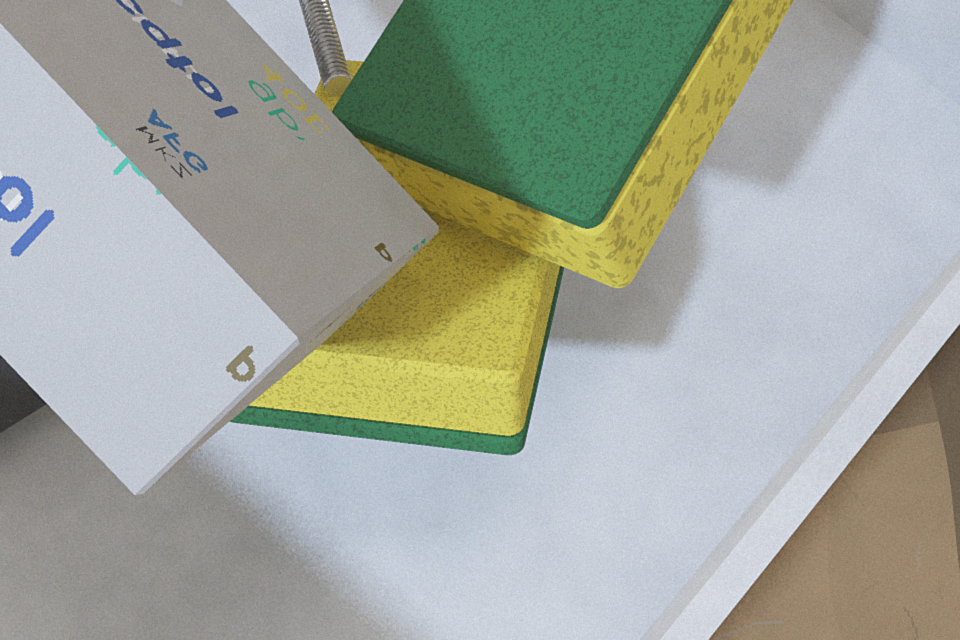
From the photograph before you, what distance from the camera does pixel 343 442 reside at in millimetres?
423

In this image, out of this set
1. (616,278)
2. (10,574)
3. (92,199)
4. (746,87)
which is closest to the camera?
(92,199)

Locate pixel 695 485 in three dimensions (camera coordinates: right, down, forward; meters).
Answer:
(0.060, 0.046, 0.426)

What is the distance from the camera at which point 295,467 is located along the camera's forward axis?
0.420 m

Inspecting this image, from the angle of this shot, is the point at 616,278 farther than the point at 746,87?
No

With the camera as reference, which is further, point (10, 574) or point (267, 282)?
point (10, 574)

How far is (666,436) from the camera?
431 millimetres

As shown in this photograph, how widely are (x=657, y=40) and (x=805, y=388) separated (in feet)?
0.498

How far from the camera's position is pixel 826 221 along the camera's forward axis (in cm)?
46.1

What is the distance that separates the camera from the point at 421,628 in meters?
0.405

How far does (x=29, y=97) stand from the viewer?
0.231 meters

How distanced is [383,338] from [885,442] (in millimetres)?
175

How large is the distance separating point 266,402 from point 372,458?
3.14 inches

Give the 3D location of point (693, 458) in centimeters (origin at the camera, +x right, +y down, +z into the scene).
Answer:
(6.0, 3.9, 42.9)

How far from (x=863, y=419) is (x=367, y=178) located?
0.367 feet

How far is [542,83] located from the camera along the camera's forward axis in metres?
0.328

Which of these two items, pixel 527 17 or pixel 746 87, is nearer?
pixel 527 17

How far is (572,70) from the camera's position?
32.7 cm

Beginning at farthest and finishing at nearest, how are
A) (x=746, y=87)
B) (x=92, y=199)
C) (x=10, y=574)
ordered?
(x=746, y=87)
(x=10, y=574)
(x=92, y=199)

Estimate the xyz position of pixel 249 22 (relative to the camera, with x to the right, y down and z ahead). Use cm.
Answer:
(-7.2, -9.3, 47.3)

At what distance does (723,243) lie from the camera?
0.456m

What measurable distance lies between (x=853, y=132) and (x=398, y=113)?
19.3 cm

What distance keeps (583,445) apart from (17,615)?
159 mm
